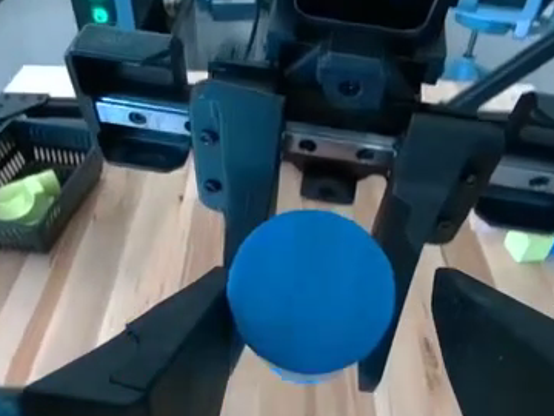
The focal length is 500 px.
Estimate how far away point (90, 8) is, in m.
2.289
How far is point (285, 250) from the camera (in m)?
0.095
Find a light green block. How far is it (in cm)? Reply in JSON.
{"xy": [528, 247], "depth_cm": 49.1}
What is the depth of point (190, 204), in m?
0.536
